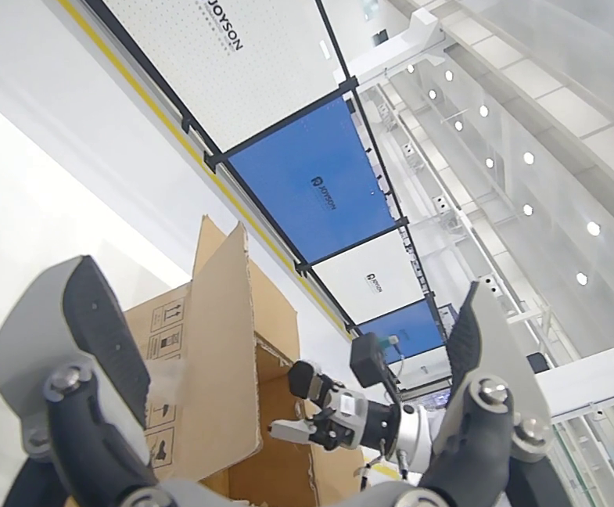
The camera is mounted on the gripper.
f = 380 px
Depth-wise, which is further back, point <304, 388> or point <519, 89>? Point <519, 89>
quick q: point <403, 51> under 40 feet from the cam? Yes
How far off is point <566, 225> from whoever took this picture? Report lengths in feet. Roughly 23.1 feet
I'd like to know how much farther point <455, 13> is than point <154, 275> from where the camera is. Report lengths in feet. Roughly 22.4 feet
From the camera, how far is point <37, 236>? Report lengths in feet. Roughly 1.5 feet
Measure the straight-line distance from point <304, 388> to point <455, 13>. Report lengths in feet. Roughly 29.5 feet
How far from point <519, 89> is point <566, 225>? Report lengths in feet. Roughly 8.6 feet
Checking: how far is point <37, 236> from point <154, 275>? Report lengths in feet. Roughly 0.7 feet
